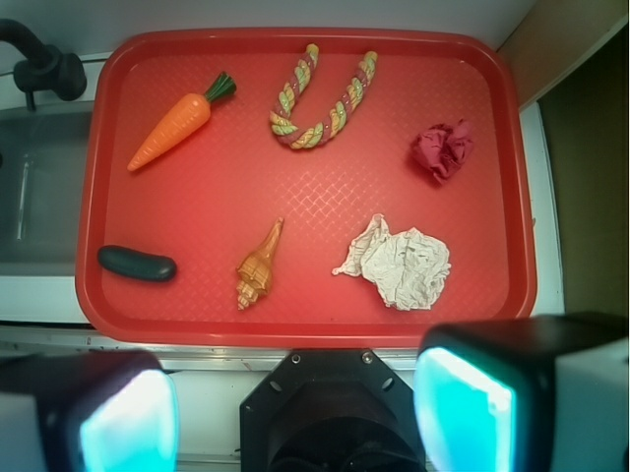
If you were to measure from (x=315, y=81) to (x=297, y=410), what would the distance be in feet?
0.926

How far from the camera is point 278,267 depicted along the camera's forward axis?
28.6cm

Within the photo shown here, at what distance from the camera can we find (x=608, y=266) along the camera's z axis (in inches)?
9.87

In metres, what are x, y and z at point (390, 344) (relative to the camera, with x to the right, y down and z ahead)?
(0.076, 0.087, 0.270)

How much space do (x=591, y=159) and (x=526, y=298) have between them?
0.136m

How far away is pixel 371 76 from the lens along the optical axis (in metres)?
0.297

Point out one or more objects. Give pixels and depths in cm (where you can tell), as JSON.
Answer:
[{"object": "braided rope toy", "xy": [339, 117]}, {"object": "orange carrot", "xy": [174, 127], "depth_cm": 28.4}, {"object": "tan seashell", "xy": [259, 266], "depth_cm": 26.3}, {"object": "plastic pickle", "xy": [137, 265], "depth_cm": 26.9}, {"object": "red crumpled ball", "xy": [443, 148], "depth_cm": 28.2}, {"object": "red tray", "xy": [502, 197], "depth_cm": 29.6}]

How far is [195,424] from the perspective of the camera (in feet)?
0.913

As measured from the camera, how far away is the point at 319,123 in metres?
0.290

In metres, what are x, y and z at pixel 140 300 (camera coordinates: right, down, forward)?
(-0.141, 0.053, 0.284)

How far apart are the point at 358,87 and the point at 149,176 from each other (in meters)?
0.210

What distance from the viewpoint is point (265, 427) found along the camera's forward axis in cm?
25.3

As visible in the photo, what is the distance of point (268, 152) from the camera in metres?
0.297

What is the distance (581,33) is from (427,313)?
0.832 feet

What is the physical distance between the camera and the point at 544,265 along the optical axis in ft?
0.982
